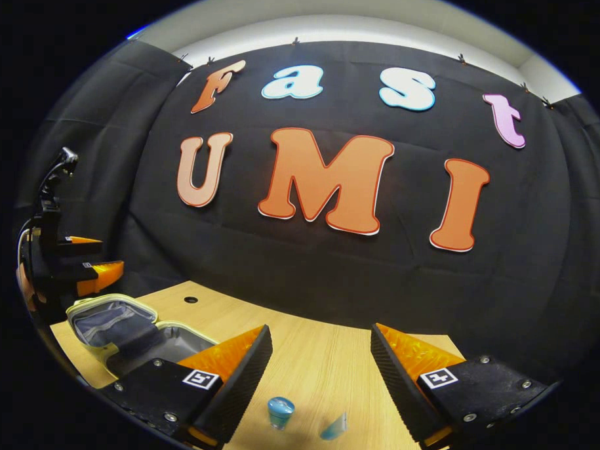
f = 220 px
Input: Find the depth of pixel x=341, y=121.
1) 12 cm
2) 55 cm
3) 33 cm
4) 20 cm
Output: 2
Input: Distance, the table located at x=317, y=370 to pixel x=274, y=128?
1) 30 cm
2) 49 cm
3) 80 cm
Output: 3
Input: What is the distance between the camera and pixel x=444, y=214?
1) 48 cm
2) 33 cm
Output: 1
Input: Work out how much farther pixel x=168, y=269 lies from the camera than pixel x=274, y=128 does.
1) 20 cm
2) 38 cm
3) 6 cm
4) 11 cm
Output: 1
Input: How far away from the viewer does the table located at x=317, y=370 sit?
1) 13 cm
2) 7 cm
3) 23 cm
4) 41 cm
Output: 4
